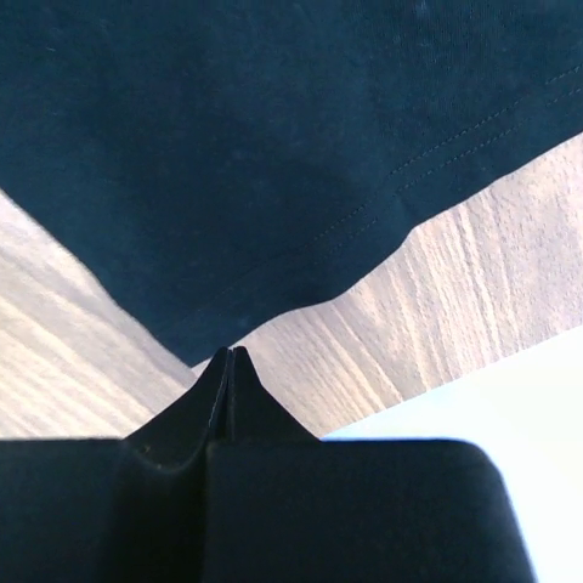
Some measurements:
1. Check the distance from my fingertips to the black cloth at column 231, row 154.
60 mm.
